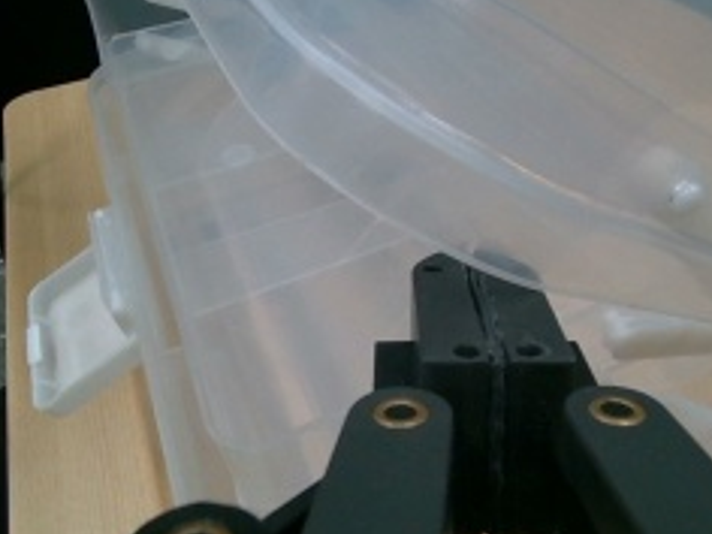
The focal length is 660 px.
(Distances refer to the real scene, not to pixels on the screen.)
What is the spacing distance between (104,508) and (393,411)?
0.252 m

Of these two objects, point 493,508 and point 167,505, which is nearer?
point 493,508

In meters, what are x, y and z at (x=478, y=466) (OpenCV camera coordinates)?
(0.015, 0.024, 0.079)

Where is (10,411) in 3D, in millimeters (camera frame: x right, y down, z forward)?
(-163, 69, 326)

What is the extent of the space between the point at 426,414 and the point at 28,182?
1.517 feet

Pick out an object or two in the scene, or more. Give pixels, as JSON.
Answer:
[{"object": "raised lid", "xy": [556, 92]}]

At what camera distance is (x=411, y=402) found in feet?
0.237

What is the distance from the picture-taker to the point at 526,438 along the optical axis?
0.079m

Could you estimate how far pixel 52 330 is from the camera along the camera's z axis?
27.0 cm

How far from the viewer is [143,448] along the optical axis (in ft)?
0.991

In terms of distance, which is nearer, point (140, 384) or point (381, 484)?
point (381, 484)

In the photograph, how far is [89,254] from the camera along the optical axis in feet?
0.923

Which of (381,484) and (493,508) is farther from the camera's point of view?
(493,508)

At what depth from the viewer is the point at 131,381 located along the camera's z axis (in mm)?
331

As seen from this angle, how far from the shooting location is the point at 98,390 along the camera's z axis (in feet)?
0.786

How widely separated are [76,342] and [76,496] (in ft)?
0.245

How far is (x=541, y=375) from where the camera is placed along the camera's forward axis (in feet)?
0.254
